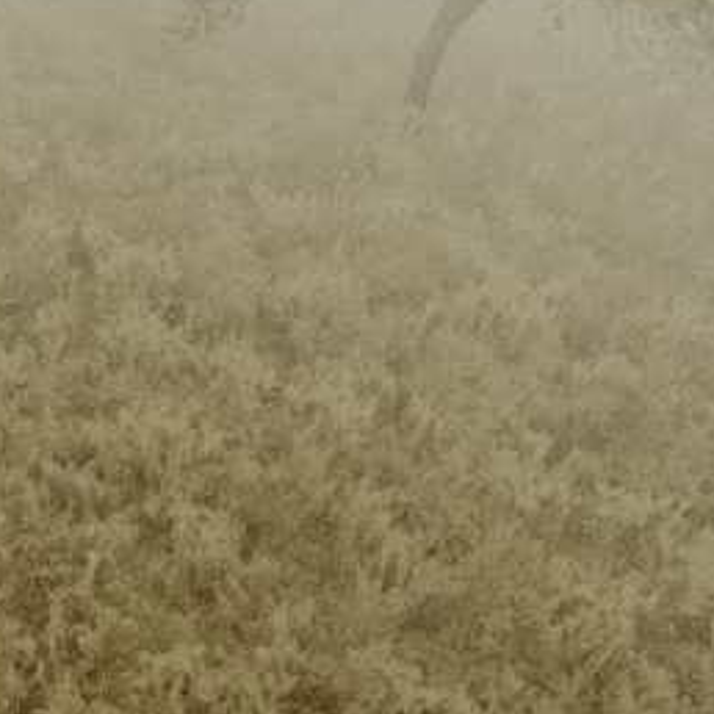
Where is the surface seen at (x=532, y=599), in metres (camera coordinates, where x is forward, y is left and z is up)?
(4.50, -0.82, -1.19)

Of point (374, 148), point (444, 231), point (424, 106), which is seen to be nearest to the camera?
point (444, 231)

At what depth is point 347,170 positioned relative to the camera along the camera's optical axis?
9509mm

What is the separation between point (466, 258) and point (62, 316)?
367 centimetres

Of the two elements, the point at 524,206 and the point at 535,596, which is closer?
the point at 535,596

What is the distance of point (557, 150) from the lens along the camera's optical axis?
35.0 ft

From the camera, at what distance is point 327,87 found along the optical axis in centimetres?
1162

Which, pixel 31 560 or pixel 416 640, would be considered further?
pixel 416 640

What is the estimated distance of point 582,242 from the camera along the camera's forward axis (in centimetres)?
928

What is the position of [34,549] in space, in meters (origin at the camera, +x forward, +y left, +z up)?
(4.30, 1.66, -1.00)

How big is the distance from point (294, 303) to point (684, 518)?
10.3 feet

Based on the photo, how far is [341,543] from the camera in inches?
205

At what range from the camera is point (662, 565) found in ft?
17.7

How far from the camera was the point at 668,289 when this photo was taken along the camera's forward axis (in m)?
8.08

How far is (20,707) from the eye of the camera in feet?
12.3

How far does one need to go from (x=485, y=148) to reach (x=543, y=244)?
1.89m

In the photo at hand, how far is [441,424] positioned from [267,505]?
1.40 metres

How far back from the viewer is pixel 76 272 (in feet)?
21.1

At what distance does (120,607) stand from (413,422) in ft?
8.62

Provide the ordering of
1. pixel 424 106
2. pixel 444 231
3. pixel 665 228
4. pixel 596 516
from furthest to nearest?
pixel 424 106 > pixel 665 228 > pixel 444 231 > pixel 596 516

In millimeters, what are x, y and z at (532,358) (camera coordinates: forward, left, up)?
(7263, -1289, -35)

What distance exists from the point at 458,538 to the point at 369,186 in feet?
14.8

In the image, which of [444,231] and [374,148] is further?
[374,148]
